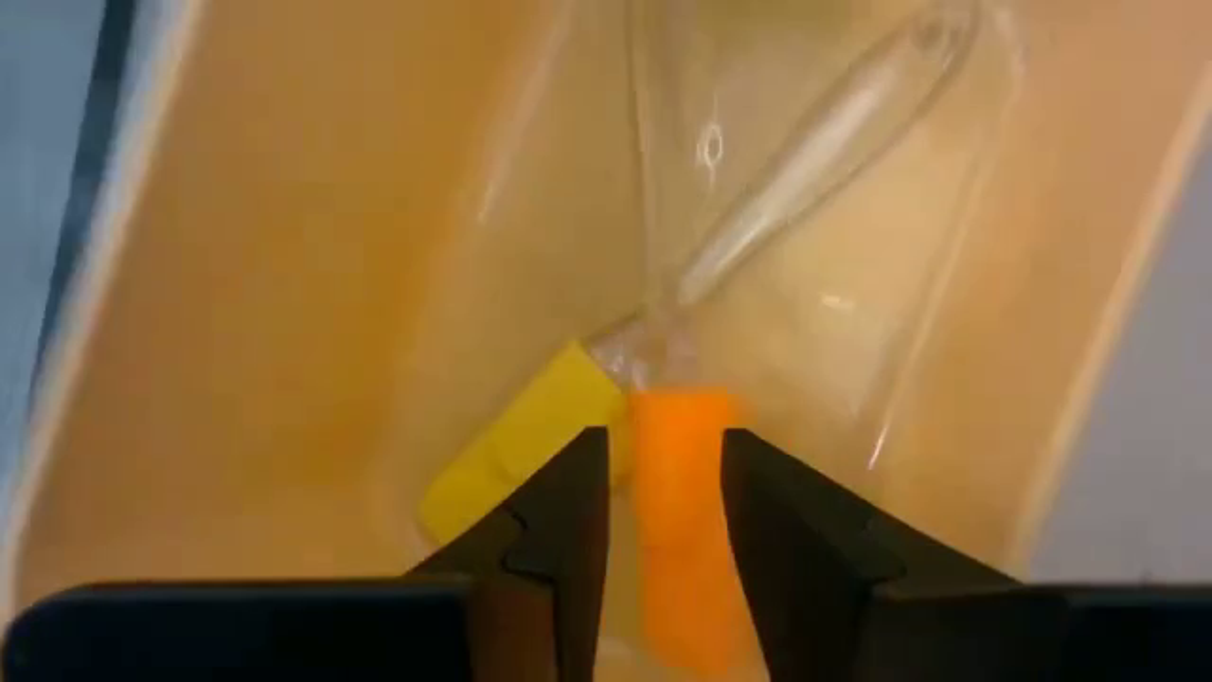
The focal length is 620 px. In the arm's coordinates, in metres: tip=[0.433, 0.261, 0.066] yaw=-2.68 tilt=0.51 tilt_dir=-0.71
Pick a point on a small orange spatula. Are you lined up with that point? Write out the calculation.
Small orange spatula: at (678, 512)
Where the gripper would land: (681, 448)
Gap right in the image ≈ 0.000 m
Gap up in the image ≈ -0.013 m
Image right, in the arm's axes = (cos(yaw), sin(yaw)) = (cos(-2.68), sin(-2.68)) = (-0.895, -0.445)
Image up, in the arm's axes = (-sin(yaw), cos(yaw)) = (0.445, -0.895)
Move = gap right × image right + gap up × image up = 0.000 × (-0.895, -0.445) + (-0.013) × (0.445, -0.895) = (-0.006, 0.012) m
Goal = tip + move = (0.433, 0.261) + (-0.006, 0.012) = (0.427, 0.273) m
Distance to move = √((-0.006)² + 0.012²) = 0.013 m
Lined up (within 0.02 m)? 0.013 < 0.02, so yes
